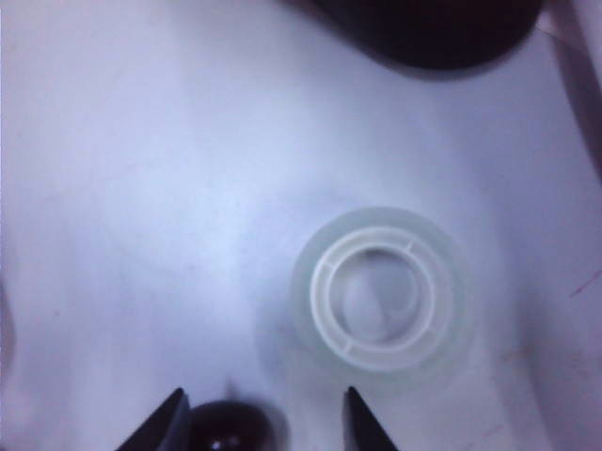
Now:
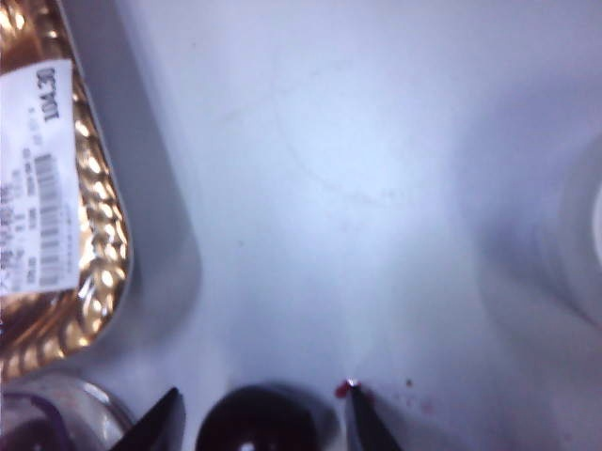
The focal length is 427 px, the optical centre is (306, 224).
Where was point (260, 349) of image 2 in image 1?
[71, 410]
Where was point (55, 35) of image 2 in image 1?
out of view
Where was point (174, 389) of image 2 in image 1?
on the gripper
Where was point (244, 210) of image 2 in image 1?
[60, 282]
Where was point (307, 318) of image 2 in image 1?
[116, 376]
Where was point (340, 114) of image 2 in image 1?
[151, 202]
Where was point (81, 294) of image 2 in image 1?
out of view
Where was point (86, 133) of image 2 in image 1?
out of view
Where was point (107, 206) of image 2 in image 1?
out of view
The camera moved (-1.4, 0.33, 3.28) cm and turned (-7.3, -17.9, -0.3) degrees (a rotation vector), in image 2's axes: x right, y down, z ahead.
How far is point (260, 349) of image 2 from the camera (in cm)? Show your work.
In image 1: (71, 410)
Lens distortion: small
With the camera's turn undone = (71, 410) rotated by (7.3, 17.9, 0.3) degrees = (229, 332)
Disparity in x = 229 - 260 = -31 px
Pixels from centre = 229 - 306 = -77 px
Depth = (focal length * move right - pixels from centre * move ahead) / disparity = (427 * (-1.4) - (-77) * 3.28) / (-31) = (-597.8 - (-252.56)) / (-31) = -345.24 / (-31) = 11.1 cm
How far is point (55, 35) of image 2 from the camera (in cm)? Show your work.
In image 1: out of view, so can't triangulate
Estimated depth: about 11.6 cm
